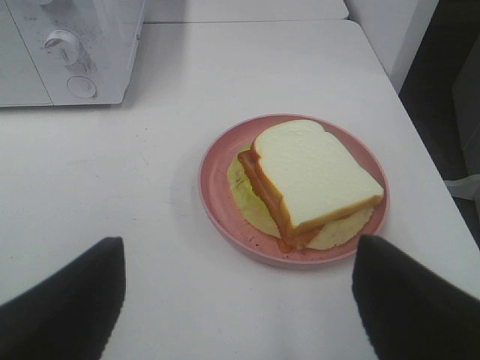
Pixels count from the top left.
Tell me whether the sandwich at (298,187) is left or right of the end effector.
right
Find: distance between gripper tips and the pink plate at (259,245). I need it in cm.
27.4 centimetres
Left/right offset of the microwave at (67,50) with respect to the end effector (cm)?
18.9 centimetres left
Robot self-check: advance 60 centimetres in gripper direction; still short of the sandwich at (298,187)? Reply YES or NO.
NO
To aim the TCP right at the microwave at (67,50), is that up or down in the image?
up
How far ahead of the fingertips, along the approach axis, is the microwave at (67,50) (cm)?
35.3 centimetres
